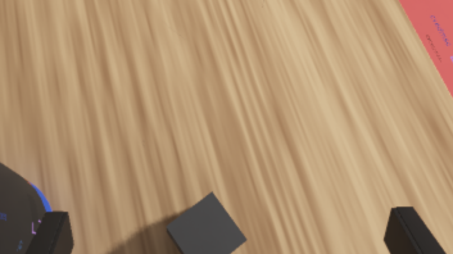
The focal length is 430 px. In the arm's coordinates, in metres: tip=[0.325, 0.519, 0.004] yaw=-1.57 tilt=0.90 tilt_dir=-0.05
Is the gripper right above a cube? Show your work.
Cube: pixel (205, 235)
Spot straight below the gripper: (210, 240)
Offset right in the image ~ -0.002 m
Offset up in the image ~ 0.003 m
Image right, in the arm's axes = (cos(yaw), sin(yaw)) = (cos(-1.57), sin(-1.57)) = (0.001, -1.000)
Image up, in the arm's axes = (-sin(yaw), cos(yaw)) = (1.000, 0.001)
Move = offset right * image right + offset up * image up = -0.002 * (0.001, -1.000) + 0.003 * (1.000, 0.001) = (0.003, 0.002) m
Target = tip + move = (0.325, 0.519) + (0.003, 0.002) = (0.328, 0.521) m
Distance to move = sqrt(0.003**2 + 0.002**2) = 0.004 m
Lined up (within 0.02 m)? 0.004 < 0.02, so yes
